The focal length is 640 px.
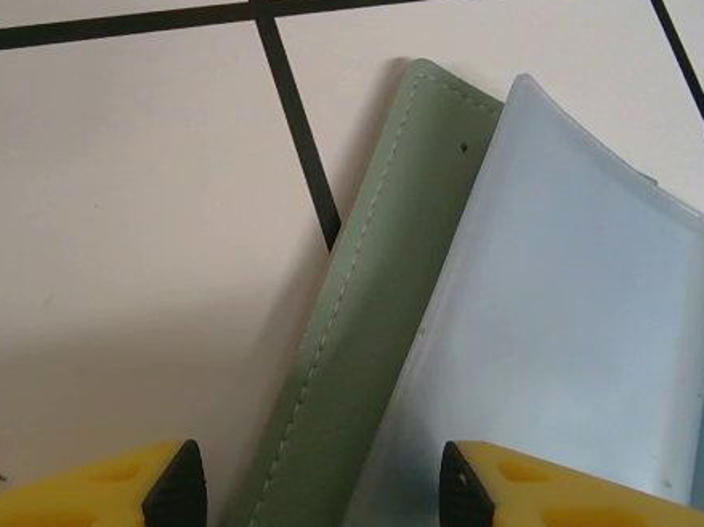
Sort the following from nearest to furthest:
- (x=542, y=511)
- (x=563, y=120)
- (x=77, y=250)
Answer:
(x=542, y=511), (x=77, y=250), (x=563, y=120)

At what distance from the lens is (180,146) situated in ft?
0.348

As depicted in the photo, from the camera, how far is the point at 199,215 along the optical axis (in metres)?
0.105

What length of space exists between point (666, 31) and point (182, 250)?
0.128 m

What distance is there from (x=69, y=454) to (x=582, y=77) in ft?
0.413

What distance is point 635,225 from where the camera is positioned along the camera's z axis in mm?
124

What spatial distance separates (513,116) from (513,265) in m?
0.026

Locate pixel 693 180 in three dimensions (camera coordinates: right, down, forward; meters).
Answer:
(0.077, -0.019, 0.146)

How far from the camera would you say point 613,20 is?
5.88 inches

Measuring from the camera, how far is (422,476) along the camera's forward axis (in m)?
0.094

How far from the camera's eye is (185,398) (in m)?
0.098

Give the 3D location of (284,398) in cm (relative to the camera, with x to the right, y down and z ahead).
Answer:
(-1.1, 2.1, 10.1)

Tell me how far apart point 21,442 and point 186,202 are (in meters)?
0.044

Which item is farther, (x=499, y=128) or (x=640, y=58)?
(x=640, y=58)

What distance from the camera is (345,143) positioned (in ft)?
0.385

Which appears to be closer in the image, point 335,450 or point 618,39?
point 335,450

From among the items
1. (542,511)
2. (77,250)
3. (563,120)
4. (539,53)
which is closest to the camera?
(542,511)

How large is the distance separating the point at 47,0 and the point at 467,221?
81mm

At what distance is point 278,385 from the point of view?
0.103 meters

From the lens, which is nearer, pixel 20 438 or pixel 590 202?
pixel 20 438

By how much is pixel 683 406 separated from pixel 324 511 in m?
0.070

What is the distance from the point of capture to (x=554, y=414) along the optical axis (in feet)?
0.351

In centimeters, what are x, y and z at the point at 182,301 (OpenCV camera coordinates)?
(-2.7, 0.6, 10.1)
